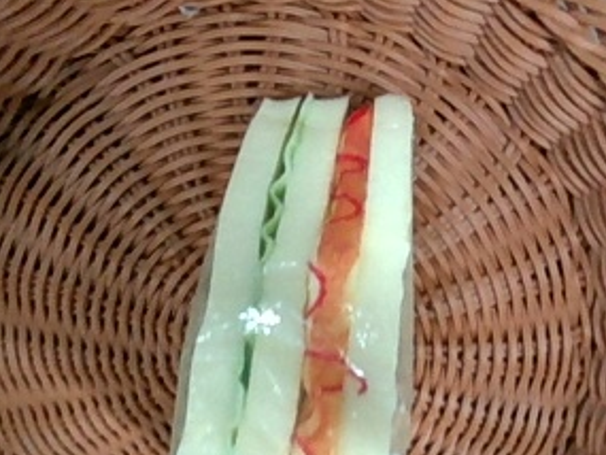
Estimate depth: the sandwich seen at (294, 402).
19.2cm
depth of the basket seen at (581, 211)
25.3cm
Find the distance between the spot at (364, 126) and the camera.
23.1cm
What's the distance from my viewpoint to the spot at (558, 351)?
26.5cm
